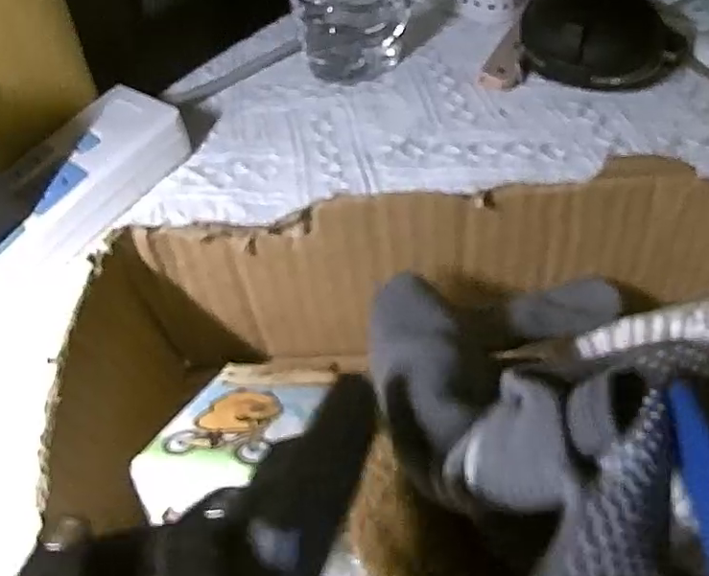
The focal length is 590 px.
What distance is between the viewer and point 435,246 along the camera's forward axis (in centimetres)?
17.3

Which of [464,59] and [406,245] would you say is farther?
[464,59]

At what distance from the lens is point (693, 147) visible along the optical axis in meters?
0.27

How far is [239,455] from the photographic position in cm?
13.0

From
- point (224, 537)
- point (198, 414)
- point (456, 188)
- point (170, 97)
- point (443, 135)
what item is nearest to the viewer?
point (224, 537)

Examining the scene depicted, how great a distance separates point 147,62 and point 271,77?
0.10 metres

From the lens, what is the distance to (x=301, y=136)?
0.31 meters

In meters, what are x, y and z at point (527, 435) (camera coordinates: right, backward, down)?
(0.034, -0.114, 0.030)

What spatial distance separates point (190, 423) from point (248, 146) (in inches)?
7.66

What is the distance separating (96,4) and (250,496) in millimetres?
341

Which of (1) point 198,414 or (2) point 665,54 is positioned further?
(2) point 665,54

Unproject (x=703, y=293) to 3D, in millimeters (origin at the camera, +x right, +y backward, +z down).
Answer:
(123, -184, 4)

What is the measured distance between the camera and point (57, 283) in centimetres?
25.8

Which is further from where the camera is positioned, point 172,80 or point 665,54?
point 172,80

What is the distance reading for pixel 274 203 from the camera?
0.27 m

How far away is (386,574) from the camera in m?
0.12

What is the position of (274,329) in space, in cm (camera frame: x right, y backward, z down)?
(-2.8, -20.1, 1.4)

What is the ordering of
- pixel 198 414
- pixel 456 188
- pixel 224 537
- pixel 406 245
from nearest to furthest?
pixel 224 537
pixel 198 414
pixel 406 245
pixel 456 188

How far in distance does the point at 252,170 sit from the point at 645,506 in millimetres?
245

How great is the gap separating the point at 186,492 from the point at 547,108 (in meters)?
0.27

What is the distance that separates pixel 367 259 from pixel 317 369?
0.05 metres

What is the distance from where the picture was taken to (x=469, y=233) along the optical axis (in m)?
0.17

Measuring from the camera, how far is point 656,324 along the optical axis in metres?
0.16
